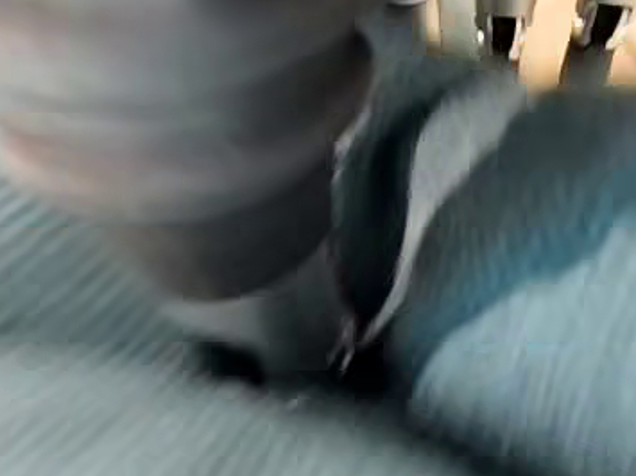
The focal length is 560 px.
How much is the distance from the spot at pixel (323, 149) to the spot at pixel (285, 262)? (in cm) ~1.9 cm
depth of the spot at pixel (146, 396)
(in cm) ~8.9 cm
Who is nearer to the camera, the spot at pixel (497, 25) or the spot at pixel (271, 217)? the spot at pixel (271, 217)
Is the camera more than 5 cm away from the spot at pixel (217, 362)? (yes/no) yes
